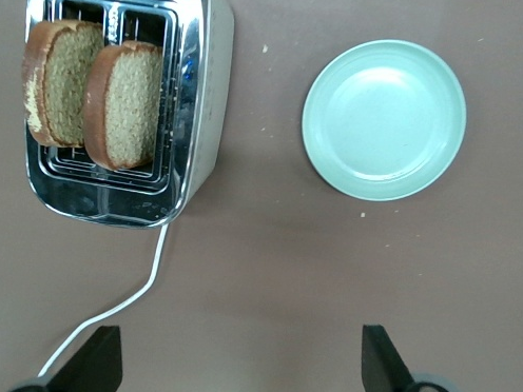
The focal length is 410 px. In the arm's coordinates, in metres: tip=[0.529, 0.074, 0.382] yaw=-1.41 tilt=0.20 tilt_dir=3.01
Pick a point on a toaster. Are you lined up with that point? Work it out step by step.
Toaster: pixel (205, 80)
Spot straight below the gripper: (277, 145)
Gap right in the image ≈ -0.056 m
Gap up in the image ≈ 0.092 m
Image right, in the arm's axes = (cos(yaw), sin(yaw)) = (cos(-1.41), sin(-1.41)) = (0.160, -0.987)
Image up, in the arm's axes = (-sin(yaw), cos(yaw)) = (0.987, 0.160)
Move = gap right * image right + gap up * image up = -0.056 * (0.160, -0.987) + 0.092 * (0.987, 0.160) = (0.082, 0.070) m
Target = tip + move = (0.529, 0.074) + (0.082, 0.070) = (0.611, 0.144) m
Distance to move = sqrt(0.082^2 + 0.070^2) = 0.108 m
Lined up (within 0.02 m)? 0.108 >= 0.02, so no
